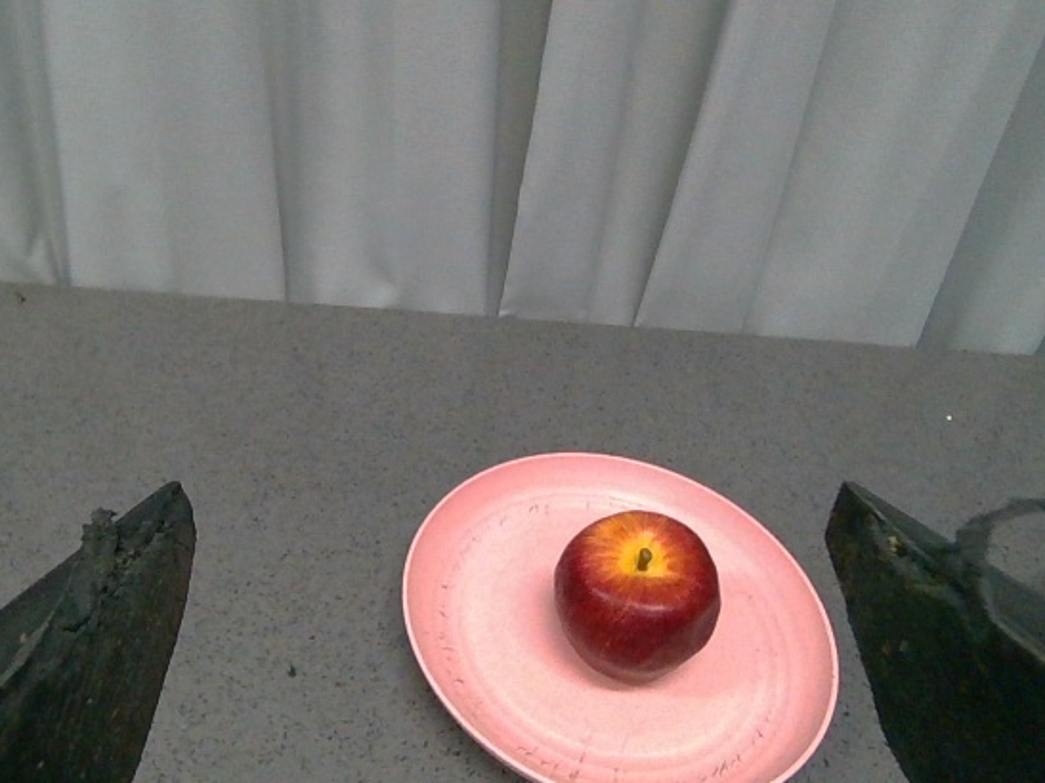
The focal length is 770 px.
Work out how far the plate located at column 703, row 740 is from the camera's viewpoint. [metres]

I'd estimate 0.365 metres.

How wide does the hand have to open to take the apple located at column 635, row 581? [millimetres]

Just about 79 millimetres.

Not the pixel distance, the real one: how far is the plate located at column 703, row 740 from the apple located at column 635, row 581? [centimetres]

Approximately 8.6 centimetres.

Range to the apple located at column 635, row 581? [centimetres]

About 36.1 centimetres.

